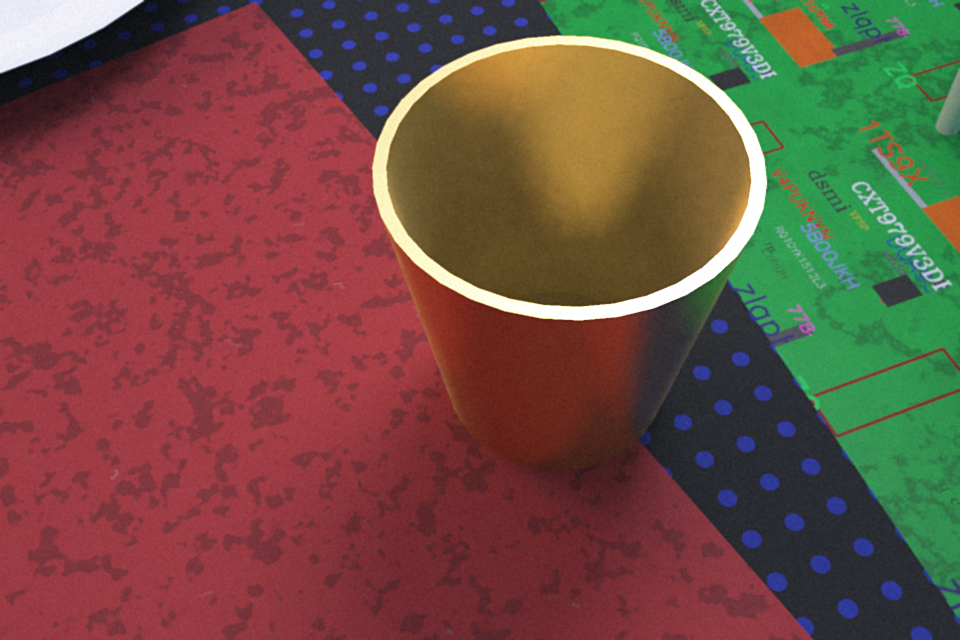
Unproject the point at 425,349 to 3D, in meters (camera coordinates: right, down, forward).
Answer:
(-0.016, 0.009, 0.323)

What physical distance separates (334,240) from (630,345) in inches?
5.54

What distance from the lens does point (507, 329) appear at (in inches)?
9.06

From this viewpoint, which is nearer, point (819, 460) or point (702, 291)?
point (702, 291)

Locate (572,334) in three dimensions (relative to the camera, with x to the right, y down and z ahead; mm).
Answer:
(19, 3, 227)

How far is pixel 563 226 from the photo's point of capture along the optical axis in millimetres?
312

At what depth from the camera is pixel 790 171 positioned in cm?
135.2

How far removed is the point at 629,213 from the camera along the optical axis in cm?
30.0

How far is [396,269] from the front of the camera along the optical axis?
0.34 metres

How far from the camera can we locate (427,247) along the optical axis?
0.28 meters

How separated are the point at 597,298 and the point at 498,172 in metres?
0.06

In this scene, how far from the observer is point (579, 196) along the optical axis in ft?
1.00

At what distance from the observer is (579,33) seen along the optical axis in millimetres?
1515

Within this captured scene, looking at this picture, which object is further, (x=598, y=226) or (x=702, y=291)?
(x=598, y=226)

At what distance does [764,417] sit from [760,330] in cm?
3.1

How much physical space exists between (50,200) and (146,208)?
0.107ft

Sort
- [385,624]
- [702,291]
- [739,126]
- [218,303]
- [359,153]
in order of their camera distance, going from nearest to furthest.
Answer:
[702,291], [739,126], [385,624], [218,303], [359,153]
